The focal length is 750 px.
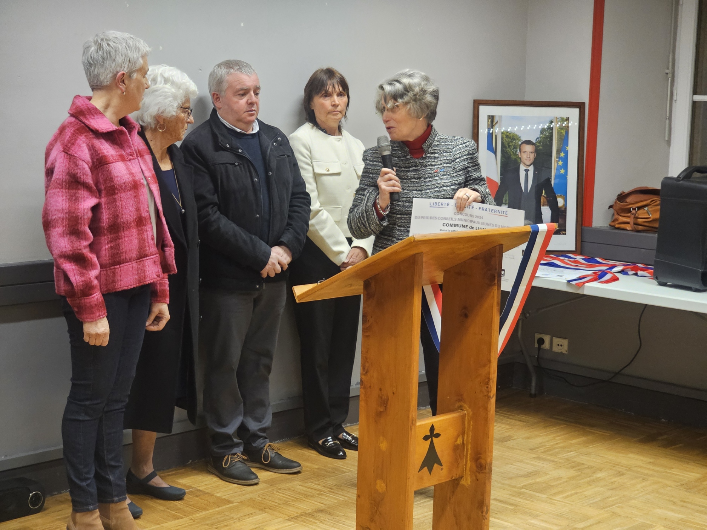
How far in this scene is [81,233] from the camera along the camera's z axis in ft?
6.88

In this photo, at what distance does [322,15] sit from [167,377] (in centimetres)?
180

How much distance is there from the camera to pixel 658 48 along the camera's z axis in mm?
4125

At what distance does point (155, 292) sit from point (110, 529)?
0.77 metres

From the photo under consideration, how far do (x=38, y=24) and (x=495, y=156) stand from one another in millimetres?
2396

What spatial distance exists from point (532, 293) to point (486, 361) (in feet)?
8.31

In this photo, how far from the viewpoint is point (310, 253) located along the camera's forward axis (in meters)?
3.28

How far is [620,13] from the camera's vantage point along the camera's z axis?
160 inches

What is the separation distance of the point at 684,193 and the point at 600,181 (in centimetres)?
96

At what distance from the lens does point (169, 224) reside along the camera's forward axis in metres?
2.65

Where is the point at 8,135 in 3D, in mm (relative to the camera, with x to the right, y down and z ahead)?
(-1192, -448, 2586)

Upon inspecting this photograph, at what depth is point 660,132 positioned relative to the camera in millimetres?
4180

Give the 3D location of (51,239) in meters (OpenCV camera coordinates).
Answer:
(-0.85, -0.07, 2.10)

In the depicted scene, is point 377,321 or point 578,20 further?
point 578,20

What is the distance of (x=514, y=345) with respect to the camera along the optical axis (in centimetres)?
448

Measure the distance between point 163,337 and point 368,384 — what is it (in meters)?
1.14

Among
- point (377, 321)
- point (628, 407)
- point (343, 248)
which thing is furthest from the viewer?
point (628, 407)

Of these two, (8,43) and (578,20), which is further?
(578,20)

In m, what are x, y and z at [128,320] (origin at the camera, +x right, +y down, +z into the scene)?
(-0.69, 0.17, 2.31)

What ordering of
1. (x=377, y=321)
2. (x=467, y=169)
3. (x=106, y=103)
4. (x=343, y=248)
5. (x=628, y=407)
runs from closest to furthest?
(x=377, y=321) → (x=106, y=103) → (x=467, y=169) → (x=343, y=248) → (x=628, y=407)

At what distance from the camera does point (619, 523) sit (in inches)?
102

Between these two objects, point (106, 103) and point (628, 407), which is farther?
point (628, 407)

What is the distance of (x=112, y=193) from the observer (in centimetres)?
219
